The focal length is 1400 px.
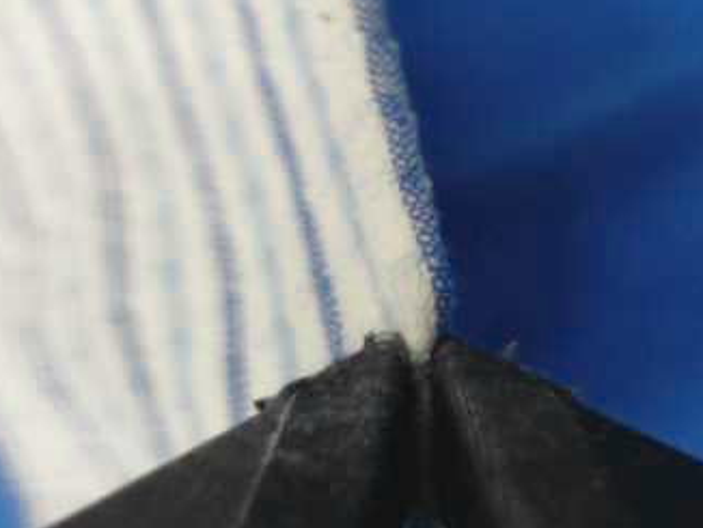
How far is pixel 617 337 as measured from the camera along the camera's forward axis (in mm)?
267

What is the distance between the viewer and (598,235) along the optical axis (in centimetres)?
27.3

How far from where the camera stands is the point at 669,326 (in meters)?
0.266

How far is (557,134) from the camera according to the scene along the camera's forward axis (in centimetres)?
27.8

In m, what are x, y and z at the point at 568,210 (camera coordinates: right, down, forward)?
(0.043, -0.011, 0.275)

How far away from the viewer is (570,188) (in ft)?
0.904

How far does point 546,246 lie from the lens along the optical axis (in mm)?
274

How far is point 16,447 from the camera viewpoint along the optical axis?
27.0 centimetres

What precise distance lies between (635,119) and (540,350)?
50mm

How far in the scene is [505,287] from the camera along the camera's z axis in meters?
0.274

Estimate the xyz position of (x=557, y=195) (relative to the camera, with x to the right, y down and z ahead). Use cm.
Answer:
(4.1, -1.4, 27.6)

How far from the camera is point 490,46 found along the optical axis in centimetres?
28.3

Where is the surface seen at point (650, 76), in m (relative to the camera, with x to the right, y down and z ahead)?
(0.059, -0.037, 0.277)
